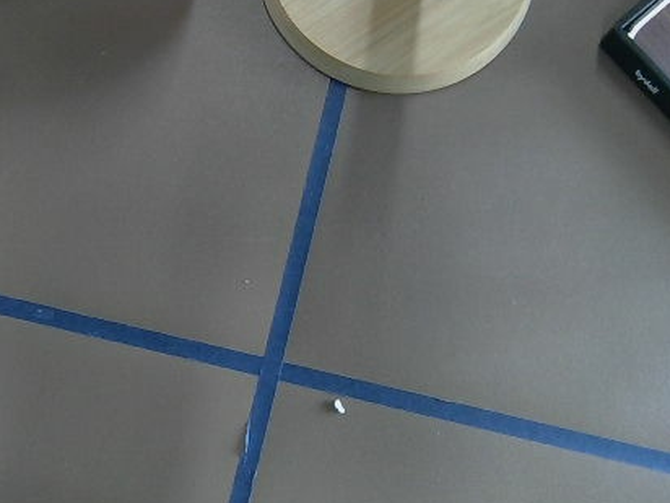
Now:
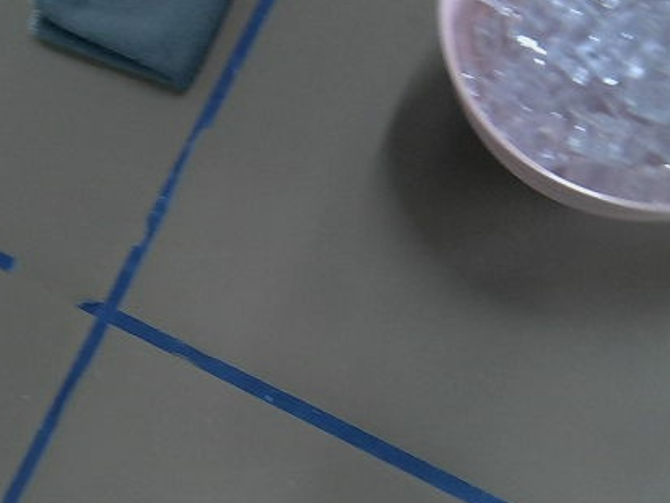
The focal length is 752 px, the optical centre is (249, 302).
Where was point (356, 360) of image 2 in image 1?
out of view
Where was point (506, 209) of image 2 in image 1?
out of view
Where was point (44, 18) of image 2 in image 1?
out of view
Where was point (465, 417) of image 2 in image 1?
out of view
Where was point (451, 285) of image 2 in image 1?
out of view
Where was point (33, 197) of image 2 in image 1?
out of view
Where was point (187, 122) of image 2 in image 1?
out of view
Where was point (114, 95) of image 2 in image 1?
out of view
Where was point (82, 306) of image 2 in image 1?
out of view
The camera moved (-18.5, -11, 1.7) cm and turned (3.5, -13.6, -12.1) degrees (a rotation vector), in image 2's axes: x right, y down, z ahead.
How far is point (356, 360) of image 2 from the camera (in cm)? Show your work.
Match in image 1: out of view, so can't triangulate
Depth by eye ≈ 42.7 cm
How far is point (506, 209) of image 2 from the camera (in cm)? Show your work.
Match in image 1: out of view, so can't triangulate
Depth by eye ≈ 42.9 cm
